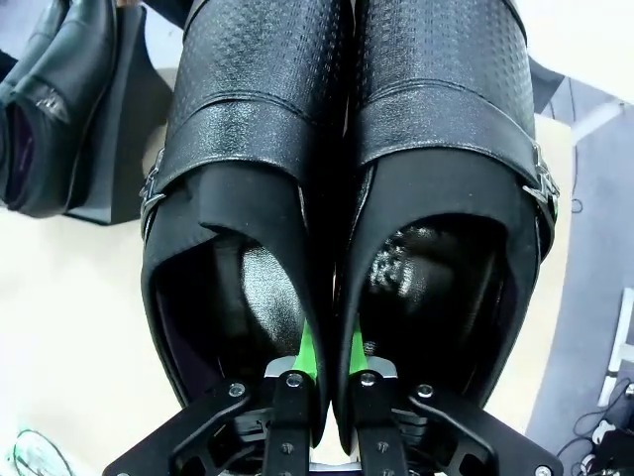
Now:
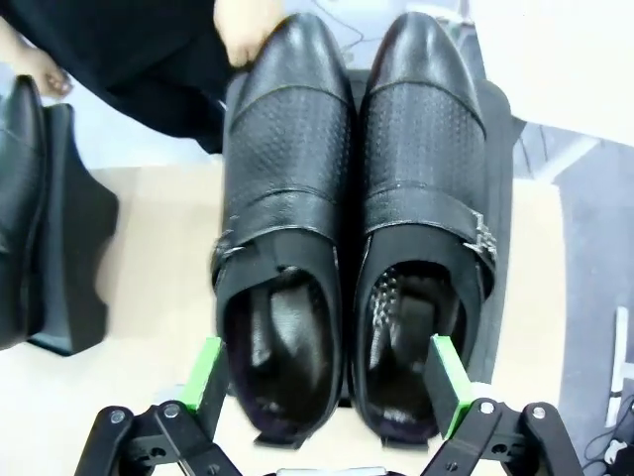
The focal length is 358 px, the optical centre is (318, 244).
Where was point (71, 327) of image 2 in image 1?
[113, 200]
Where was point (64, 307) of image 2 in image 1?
[113, 179]
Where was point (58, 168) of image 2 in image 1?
[126, 55]
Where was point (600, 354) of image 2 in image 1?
[602, 331]
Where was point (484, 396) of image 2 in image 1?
on the gripper
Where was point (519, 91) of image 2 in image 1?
[545, 42]
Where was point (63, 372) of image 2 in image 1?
[96, 253]
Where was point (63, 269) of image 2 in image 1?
[118, 144]
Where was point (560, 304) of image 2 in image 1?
[566, 231]
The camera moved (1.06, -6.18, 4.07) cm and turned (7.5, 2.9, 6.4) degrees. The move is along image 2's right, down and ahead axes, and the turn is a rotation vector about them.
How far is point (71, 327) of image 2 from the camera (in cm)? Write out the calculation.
Match in image 1: (113, 200)
Lens distortion: too large to triangulate
Estimated depth ≈ 29.1 cm
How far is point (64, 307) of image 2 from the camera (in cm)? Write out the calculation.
Match in image 1: (113, 179)
Lens distortion: too large to triangulate
Estimated depth ≈ 28.4 cm
